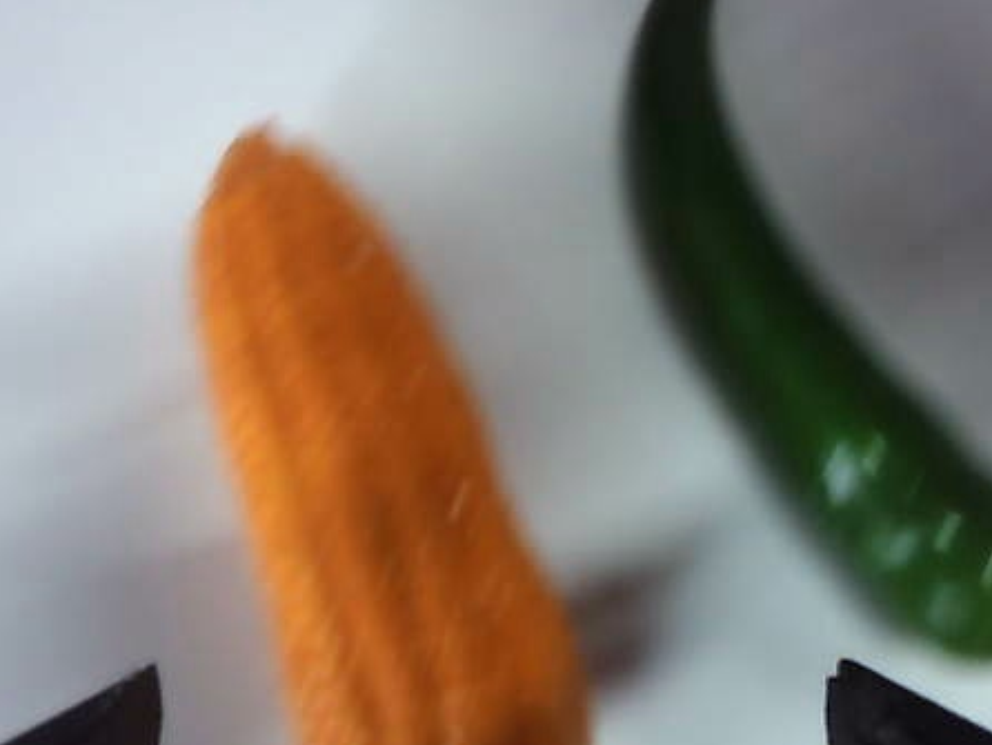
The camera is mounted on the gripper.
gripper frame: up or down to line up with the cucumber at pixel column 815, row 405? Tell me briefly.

It's up.

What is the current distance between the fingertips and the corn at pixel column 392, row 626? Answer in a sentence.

The gap between the jaw tips and the corn at pixel column 392, row 626 is about 2.5 centimeters.

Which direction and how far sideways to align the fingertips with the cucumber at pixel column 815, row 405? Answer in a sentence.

The off-center distance of the cucumber at pixel column 815, row 405 from the gripper centerline is 5.8 centimeters right.

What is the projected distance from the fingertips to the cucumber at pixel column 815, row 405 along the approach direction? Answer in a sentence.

In the gripper's forward direction, the gap from the tips to the cucumber at pixel column 815, row 405 measures 6.3 centimeters.

